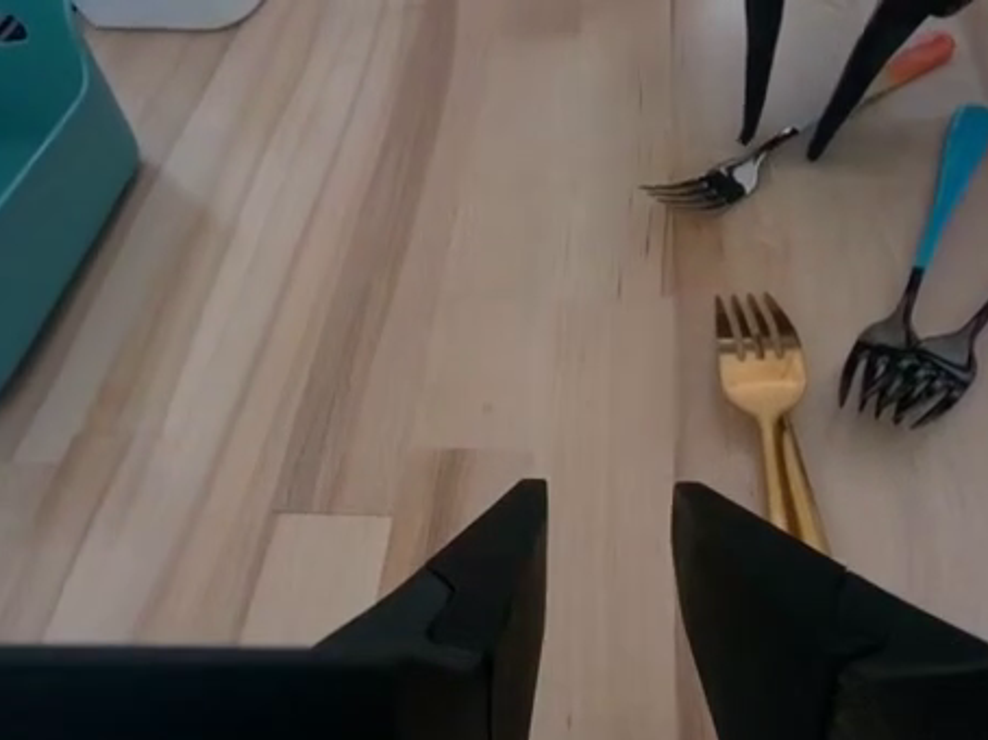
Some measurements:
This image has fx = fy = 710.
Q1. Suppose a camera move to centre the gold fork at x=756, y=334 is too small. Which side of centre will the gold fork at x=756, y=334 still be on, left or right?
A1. right

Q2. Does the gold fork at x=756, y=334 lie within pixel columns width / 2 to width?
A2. yes

